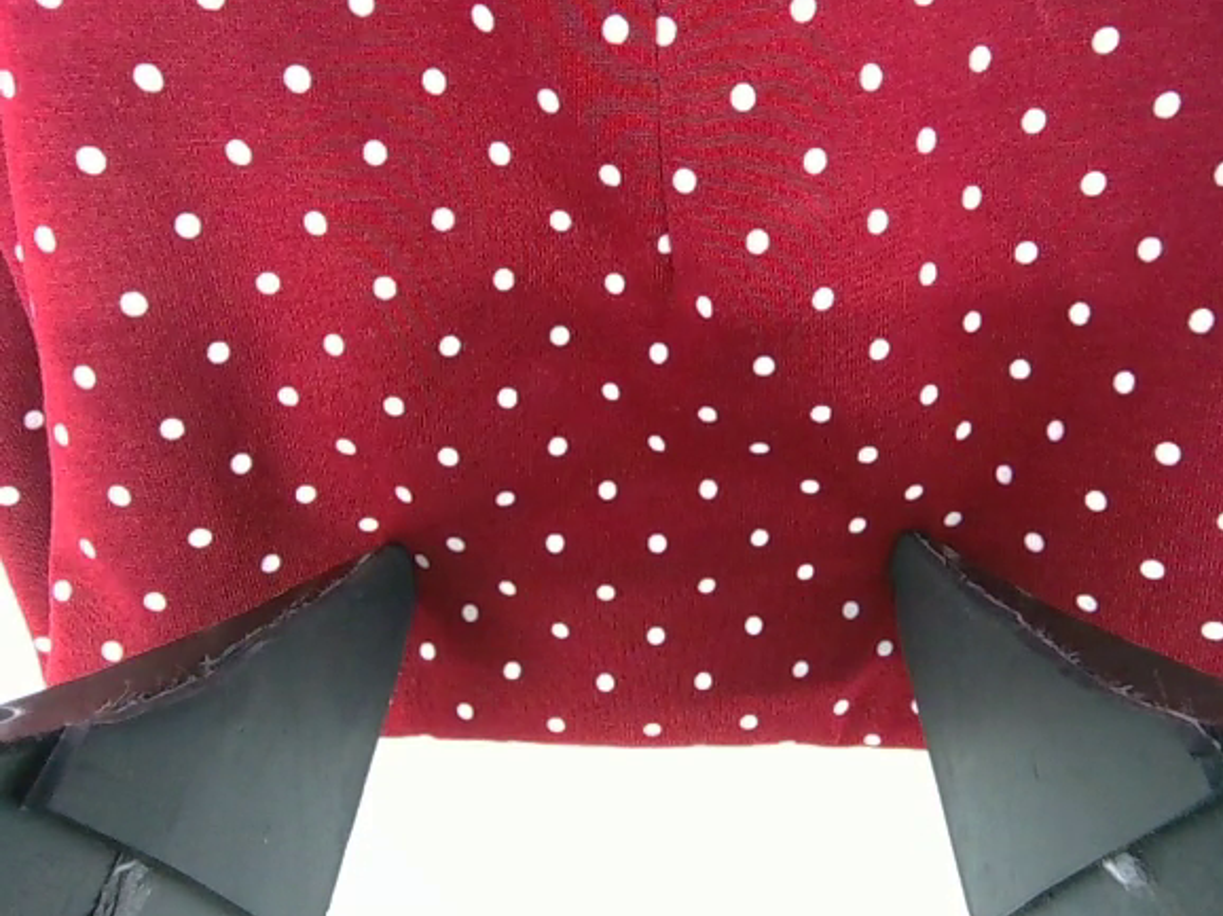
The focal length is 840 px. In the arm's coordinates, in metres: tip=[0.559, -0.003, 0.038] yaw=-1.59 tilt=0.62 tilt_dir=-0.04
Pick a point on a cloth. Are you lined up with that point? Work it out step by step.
Cloth: at (631, 276)
Where the gripper would land, going straight down: (652, 558)
Error right in the picture: about -0.002 m
Error up in the picture: about 0.050 m
Picture right, in the arm's axes = (cos(yaw), sin(yaw)) = (cos(-1.59), sin(-1.59)) = (-0.019, -1.000)
Picture up, in the arm's axes = (-sin(yaw), cos(yaw)) = (1.000, -0.019)
Move = error right * picture right + error up * picture up = -0.002 * (-0.019, -1.000) + 0.050 * (1.000, -0.019) = (0.050, 0.001) m
Target = tip + move = (0.559, -0.003) + (0.050, 0.001) = (0.609, -0.002) m
Length of the move = sqrt(0.050^2 + 0.001^2) = 0.050 m
Lined up (within 0.02 m)? 0.050 >= 0.02, so no
